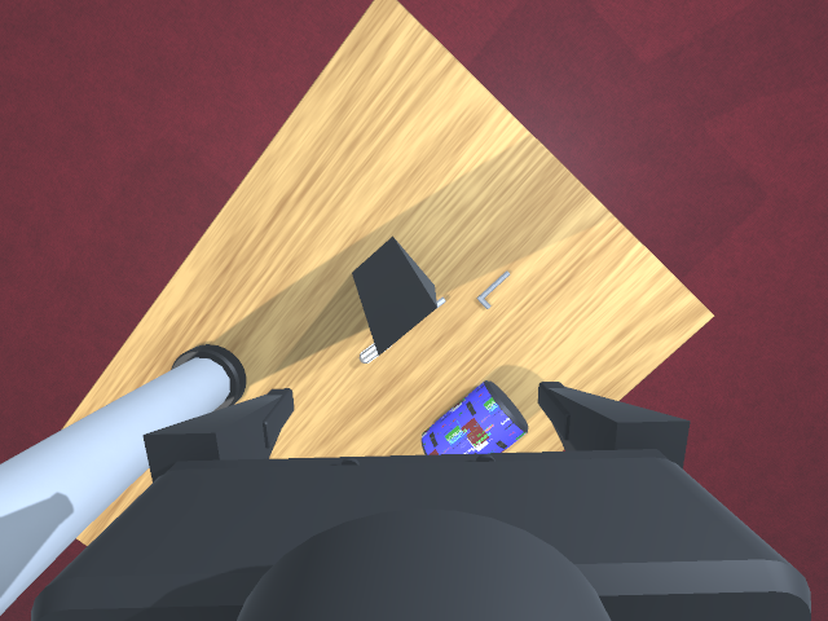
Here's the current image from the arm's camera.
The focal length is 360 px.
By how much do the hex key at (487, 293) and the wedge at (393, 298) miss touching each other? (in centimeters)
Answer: 5 cm
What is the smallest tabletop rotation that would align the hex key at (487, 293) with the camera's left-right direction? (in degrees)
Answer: 44 deg
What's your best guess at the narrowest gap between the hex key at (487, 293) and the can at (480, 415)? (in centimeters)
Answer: 9 cm
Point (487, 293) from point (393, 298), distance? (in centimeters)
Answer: 13 cm
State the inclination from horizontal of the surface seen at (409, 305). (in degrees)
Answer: 60 deg
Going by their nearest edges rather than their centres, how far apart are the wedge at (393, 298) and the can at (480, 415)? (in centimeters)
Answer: 12 cm
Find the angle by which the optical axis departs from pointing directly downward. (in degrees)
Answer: 12 deg
